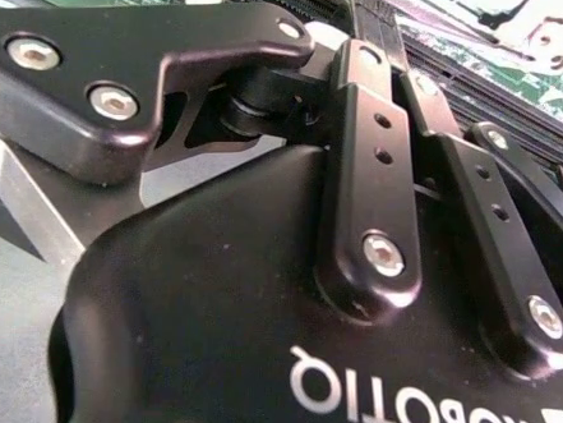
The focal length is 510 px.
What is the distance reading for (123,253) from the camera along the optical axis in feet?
0.231

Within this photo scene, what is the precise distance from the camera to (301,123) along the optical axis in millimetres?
132

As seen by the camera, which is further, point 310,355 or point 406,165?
point 406,165

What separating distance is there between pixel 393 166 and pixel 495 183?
2.7 cm

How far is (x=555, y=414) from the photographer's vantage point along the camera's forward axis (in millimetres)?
77

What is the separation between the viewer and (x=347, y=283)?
0.074 m

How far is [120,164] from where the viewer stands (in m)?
0.085

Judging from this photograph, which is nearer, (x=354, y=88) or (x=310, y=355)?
(x=310, y=355)

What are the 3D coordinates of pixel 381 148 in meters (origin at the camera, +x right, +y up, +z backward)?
(0.020, 0.013, -0.101)

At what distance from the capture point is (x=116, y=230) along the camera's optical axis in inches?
2.95

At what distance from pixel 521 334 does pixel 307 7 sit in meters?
0.120

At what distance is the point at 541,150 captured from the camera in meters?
0.191

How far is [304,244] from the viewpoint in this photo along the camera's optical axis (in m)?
0.083

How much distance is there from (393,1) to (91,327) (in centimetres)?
13.7

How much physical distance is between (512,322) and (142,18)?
0.090 metres

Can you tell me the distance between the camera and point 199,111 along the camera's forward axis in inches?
4.93

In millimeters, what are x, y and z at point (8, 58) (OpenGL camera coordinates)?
(-44, 25, -82)

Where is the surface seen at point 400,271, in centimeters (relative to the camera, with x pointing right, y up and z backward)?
(1.9, -0.9, -7.9)

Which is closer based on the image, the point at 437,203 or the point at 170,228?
the point at 170,228

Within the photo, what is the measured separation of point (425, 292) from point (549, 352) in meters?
0.021

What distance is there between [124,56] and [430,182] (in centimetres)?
7.0
